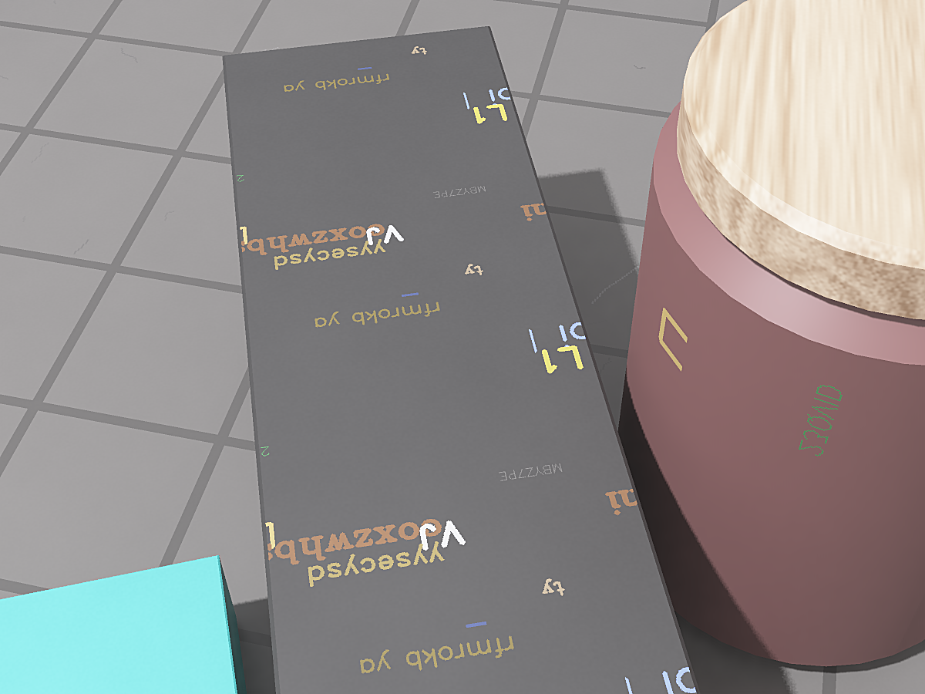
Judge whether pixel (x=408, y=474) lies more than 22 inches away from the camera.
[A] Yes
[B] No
[B] No

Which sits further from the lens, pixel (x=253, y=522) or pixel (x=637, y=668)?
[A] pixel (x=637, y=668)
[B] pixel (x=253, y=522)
[B] pixel (x=253, y=522)

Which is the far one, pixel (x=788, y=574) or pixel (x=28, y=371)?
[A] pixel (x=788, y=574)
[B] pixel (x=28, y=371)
[B] pixel (x=28, y=371)

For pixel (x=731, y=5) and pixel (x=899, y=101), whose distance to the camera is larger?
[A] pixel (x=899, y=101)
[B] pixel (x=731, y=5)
[B] pixel (x=731, y=5)

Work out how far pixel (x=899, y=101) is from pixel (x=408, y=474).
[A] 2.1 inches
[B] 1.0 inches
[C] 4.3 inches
[C] 4.3 inches

